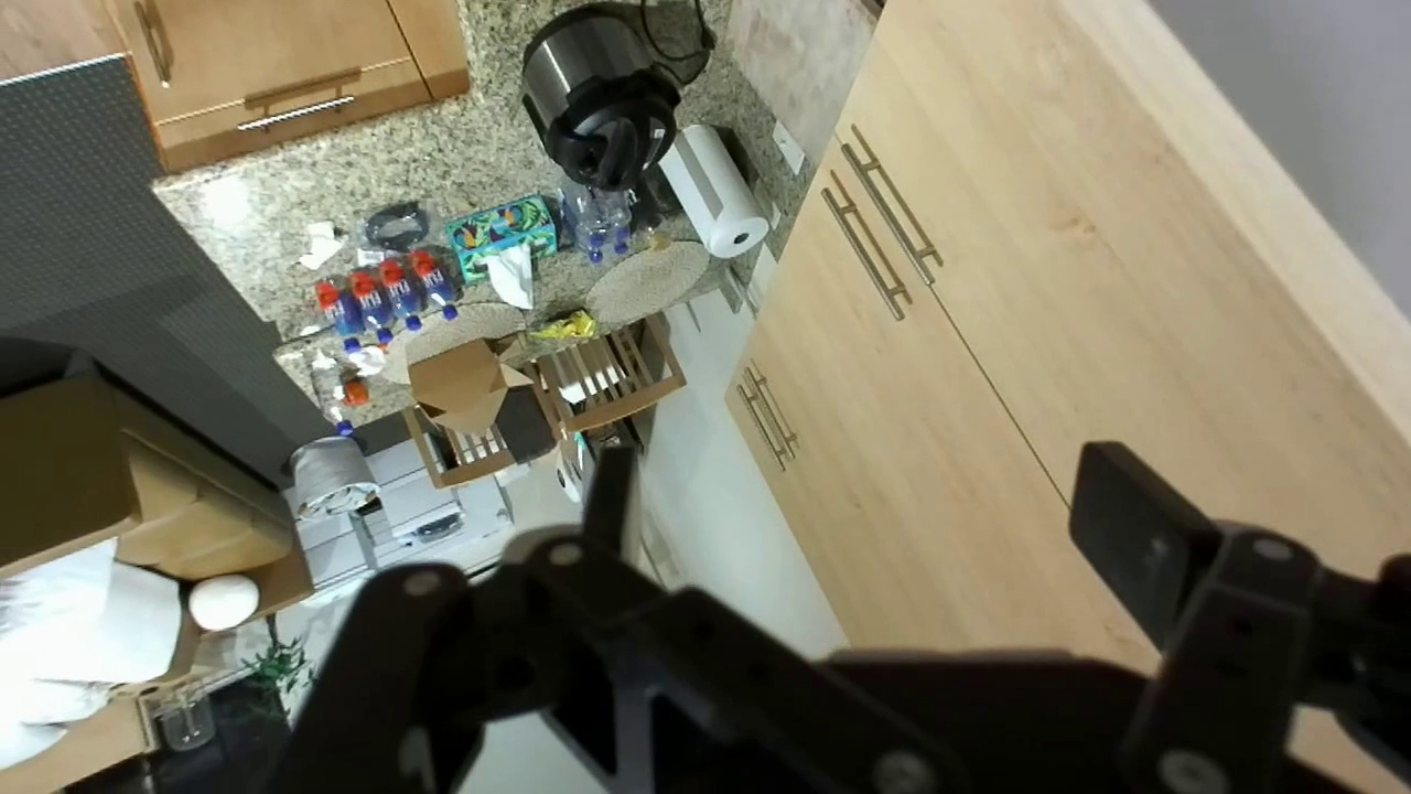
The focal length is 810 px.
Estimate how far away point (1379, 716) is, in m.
0.113
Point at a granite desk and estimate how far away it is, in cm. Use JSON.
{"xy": [442, 145], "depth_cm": 155.4}
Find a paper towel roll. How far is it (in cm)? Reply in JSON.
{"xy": [711, 189], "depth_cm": 178.6}
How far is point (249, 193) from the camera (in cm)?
146.1
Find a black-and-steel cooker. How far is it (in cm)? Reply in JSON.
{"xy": [600, 100], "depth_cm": 133.5}
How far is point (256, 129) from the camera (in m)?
1.427
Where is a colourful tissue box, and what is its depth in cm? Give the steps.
Location: (501, 231)
Opposite edges: (457, 254), (554, 218)
Apparent span = √((554 − 457)² + (254 − 218)²) = 103 px
Real span ≈ 22.7 cm
Depth = focal length × real span / apparent span = 810 × 22.7 / 103 = 178.5 cm
